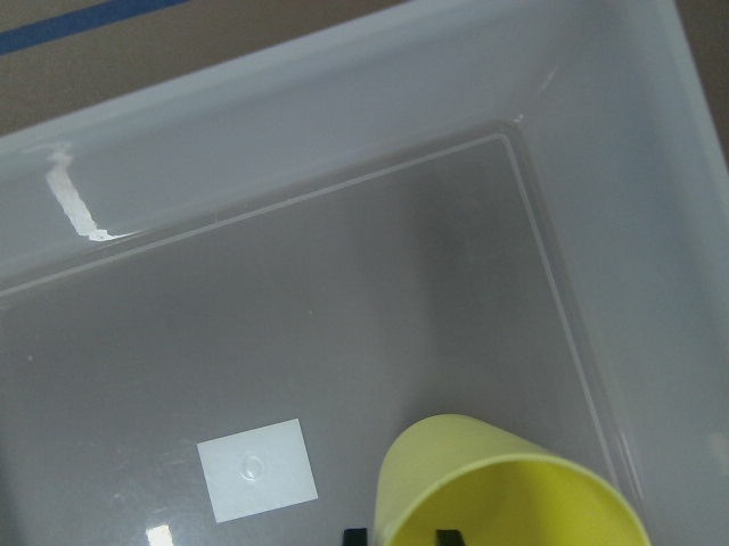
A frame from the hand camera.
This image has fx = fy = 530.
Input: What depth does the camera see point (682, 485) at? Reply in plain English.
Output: It's 22 cm away.
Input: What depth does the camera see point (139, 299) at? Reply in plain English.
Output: It's 23 cm away.
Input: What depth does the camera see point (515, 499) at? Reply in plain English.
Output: It's 20 cm away.
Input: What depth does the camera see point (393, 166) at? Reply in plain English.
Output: It's 23 cm away.
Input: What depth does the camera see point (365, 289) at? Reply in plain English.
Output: It's 23 cm away.
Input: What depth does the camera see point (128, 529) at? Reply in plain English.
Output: It's 23 cm away.
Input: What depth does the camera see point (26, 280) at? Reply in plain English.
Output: The camera is 23 cm from point (26, 280).
